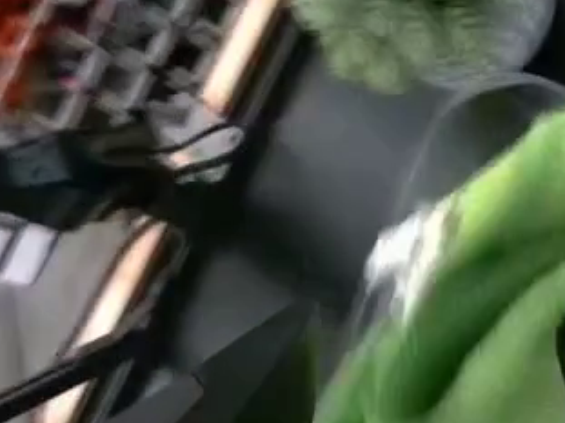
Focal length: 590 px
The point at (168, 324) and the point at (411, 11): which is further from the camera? The point at (168, 324).
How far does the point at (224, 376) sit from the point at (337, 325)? About 31.7 centimetres.
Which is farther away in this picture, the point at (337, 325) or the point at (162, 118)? The point at (162, 118).
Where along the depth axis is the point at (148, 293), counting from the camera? About 56.5 centimetres.
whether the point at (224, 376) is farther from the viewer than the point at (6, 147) No.
